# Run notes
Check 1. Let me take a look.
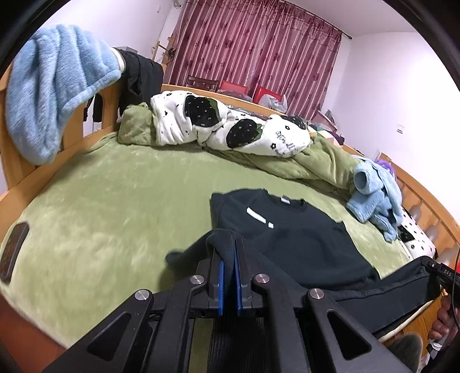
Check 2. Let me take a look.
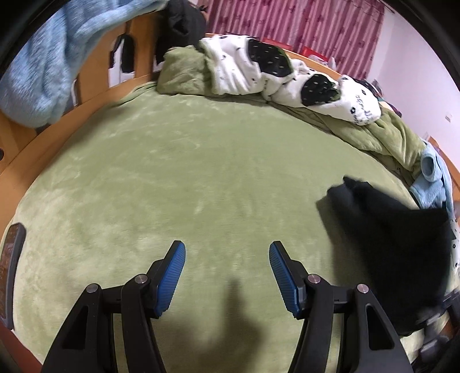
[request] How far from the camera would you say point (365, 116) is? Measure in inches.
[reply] 17.6
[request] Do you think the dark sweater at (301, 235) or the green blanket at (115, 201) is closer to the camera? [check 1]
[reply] green blanket
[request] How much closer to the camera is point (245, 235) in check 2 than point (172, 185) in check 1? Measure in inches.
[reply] 11.6
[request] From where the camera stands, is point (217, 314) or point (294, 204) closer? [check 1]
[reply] point (217, 314)
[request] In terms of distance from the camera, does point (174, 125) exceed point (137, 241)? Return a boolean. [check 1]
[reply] True
